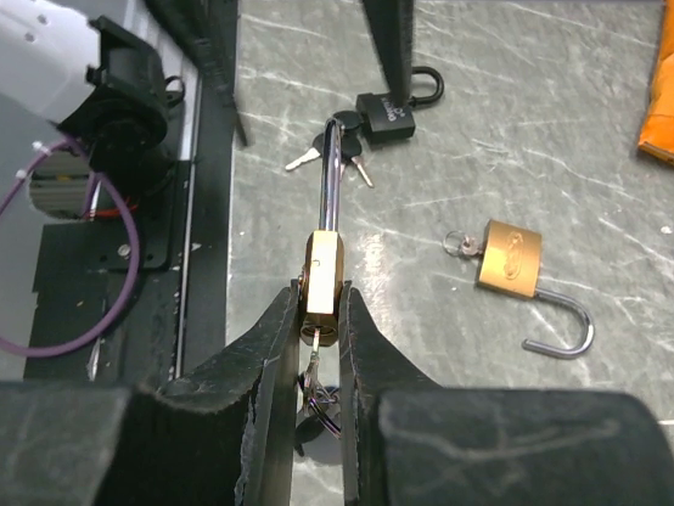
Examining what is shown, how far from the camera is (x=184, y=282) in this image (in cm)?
42.9

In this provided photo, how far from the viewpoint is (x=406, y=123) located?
479 mm

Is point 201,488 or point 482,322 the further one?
point 482,322

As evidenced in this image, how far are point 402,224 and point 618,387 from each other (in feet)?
0.772

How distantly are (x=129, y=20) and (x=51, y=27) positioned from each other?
0.277 m

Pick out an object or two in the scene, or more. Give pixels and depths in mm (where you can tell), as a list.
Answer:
- small brass padlock [323,270]: 135 mm
- black padlock [385,113]
- ring [325,416]

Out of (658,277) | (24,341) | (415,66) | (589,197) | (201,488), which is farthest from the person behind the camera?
(415,66)

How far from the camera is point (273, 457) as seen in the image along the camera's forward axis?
86mm

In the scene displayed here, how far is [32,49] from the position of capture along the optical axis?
0.290m

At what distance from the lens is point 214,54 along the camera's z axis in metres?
0.165

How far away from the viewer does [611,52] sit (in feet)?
1.869

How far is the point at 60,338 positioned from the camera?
0.395 metres

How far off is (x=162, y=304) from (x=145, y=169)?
0.119 meters

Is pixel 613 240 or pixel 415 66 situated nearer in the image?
pixel 613 240

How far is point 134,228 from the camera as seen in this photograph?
16.74 inches

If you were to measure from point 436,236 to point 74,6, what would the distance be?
49.5 centimetres

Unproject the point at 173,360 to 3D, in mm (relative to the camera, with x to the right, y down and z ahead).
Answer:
(-136, 89, 399)

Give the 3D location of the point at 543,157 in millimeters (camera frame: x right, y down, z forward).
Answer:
(218, -101, 502)
